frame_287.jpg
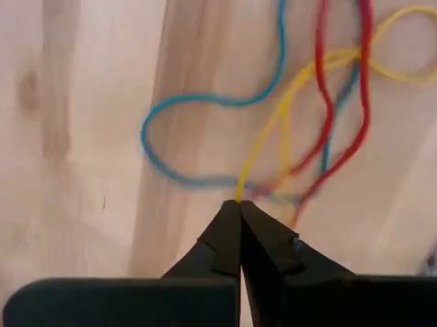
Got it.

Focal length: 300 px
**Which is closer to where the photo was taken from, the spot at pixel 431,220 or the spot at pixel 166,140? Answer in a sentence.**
Of the spot at pixel 431,220 and the spot at pixel 166,140, the shallower in depth is the spot at pixel 166,140.

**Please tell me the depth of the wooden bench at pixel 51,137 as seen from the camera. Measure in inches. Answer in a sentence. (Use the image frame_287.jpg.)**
The camera depth at the wooden bench at pixel 51,137 is 5.4 inches.

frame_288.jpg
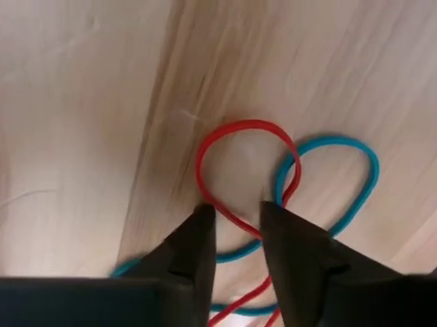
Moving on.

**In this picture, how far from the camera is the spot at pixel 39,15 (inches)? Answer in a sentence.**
The photo places the spot at pixel 39,15 at a depth of 2.4 inches.

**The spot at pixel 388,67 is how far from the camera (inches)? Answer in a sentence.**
The camera depth at the spot at pixel 388,67 is 3.5 inches.

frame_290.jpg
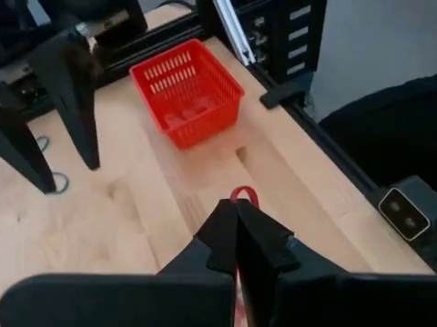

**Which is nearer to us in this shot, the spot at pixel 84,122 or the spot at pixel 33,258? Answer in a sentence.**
Between the spot at pixel 84,122 and the spot at pixel 33,258, the one more in the foreground is the spot at pixel 84,122.

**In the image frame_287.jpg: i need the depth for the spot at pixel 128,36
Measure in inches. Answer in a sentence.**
In camera coordinates, the spot at pixel 128,36 has a depth of 4.9 inches.

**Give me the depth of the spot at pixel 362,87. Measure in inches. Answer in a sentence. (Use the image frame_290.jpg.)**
The spot at pixel 362,87 appears at a camera distance of 54.2 inches.

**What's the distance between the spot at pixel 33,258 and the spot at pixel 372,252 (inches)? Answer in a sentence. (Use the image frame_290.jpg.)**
The straight-line distance between the spot at pixel 33,258 and the spot at pixel 372,252 is 14.7 inches.

